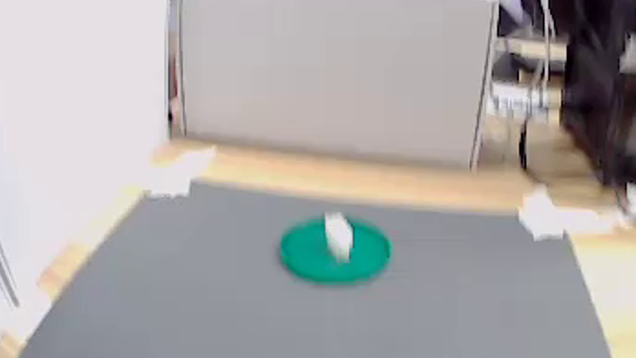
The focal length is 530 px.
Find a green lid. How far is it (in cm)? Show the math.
Pixel: (307, 258)
Endpoints: (282, 250), (390, 250)
Size in the image = 390 − 282 = 108 px
Real size ≈ 8.3 cm
Depth = focal length × real size / size in the image = 530 × 8.3 / 108 = 40.7 cm
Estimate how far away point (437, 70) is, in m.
0.518
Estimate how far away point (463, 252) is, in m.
0.399
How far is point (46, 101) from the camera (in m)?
0.306
